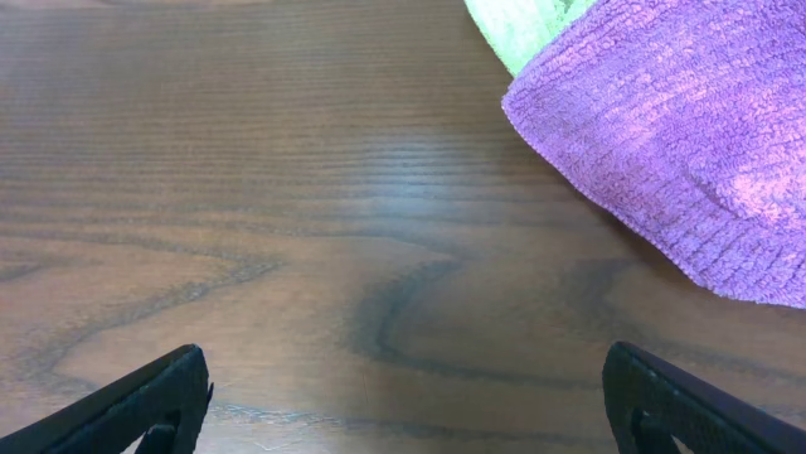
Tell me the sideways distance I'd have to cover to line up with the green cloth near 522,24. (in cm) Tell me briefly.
6.3 centimetres to the right, more or less.

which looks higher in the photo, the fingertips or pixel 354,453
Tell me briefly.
In the photo, the fingertips appear higher than pixel 354,453.

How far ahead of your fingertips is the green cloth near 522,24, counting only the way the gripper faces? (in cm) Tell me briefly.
16.4 centimetres.

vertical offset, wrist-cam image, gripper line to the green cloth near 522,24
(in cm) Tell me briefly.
Nudge it 7.8 centimetres up.

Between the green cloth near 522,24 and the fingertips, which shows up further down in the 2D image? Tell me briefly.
In the 2D image, the fingertips appear further down.

